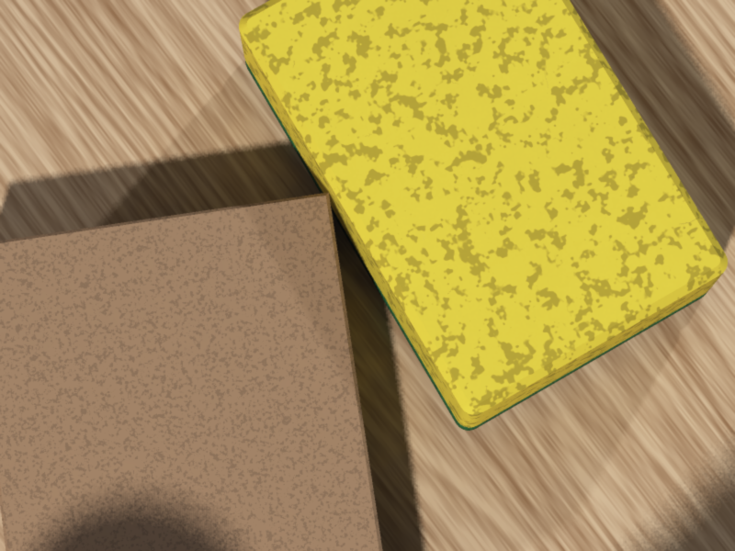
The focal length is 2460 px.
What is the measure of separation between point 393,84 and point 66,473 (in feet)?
0.393

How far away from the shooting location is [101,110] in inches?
24.41

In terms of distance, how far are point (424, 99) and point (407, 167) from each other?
17mm

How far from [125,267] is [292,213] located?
0.042 metres

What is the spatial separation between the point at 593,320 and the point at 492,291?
0.024 metres

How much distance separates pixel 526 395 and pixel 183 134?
0.109 metres

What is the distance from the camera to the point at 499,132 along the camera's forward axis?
581 millimetres

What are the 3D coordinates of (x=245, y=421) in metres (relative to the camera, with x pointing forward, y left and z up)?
(0.582, 0.029, -0.034)

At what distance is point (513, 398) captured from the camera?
581 mm

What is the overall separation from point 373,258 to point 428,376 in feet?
0.138

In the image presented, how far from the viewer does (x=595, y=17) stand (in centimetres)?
62.4

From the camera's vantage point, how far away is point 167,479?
1.900 feet

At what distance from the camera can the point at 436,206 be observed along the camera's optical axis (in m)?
0.578

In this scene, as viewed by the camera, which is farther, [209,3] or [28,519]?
[209,3]

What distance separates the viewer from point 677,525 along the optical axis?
0.602 metres

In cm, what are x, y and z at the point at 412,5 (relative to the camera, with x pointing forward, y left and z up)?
(58.7, -1.1, 6.4)

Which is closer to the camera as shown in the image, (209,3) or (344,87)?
(344,87)

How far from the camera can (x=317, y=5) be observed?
58.7cm

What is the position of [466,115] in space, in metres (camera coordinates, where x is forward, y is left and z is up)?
(0.582, -0.023, 0.038)

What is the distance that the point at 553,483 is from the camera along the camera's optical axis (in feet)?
1.981

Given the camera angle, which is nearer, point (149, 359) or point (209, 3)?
point (149, 359)
